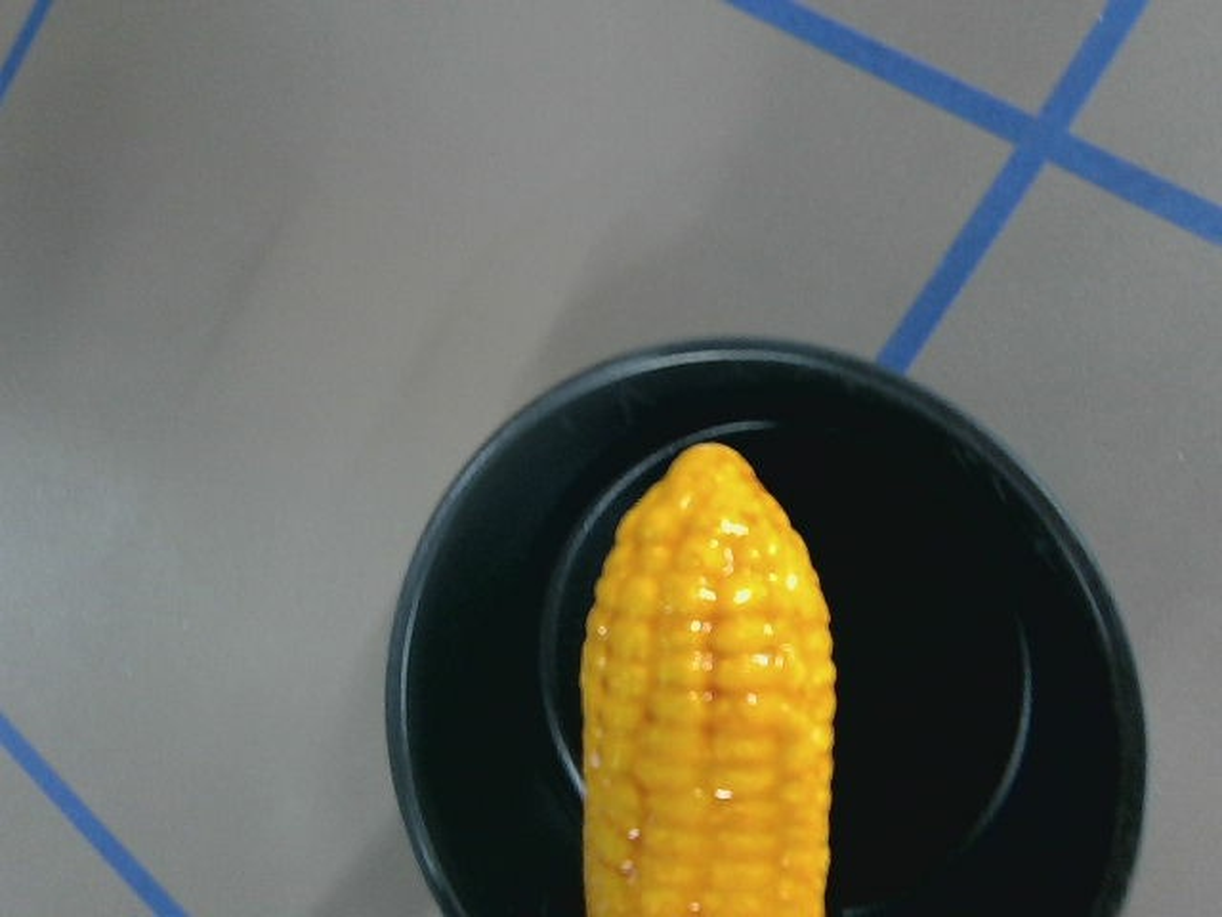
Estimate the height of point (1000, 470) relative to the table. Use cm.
about 8.6cm

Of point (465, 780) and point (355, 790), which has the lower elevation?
point (355, 790)

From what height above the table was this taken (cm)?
about 29.1cm

